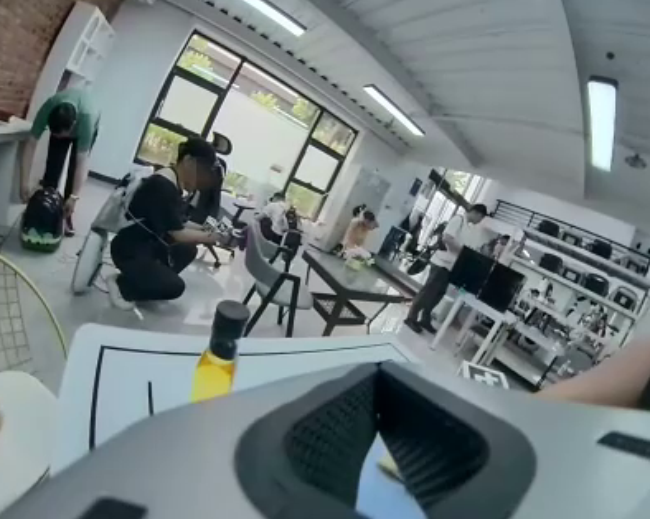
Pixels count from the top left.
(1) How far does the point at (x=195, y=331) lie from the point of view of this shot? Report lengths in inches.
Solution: The point at (x=195, y=331) lies at roughly 61.9 inches from the camera.
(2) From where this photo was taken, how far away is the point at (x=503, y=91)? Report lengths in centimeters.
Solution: Seen from the camera, the point at (x=503, y=91) lies at a depth of 180.1 centimeters.
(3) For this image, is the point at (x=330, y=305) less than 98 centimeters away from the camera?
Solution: no
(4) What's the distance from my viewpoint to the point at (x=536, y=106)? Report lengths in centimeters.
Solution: Seen from the camera, the point at (x=536, y=106) lies at a depth of 166.6 centimeters.
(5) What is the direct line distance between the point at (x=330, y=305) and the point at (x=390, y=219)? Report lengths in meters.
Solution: Measured point to point, the point at (x=330, y=305) and the point at (x=390, y=219) are 3.649 meters apart.
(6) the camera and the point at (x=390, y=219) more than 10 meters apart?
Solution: no
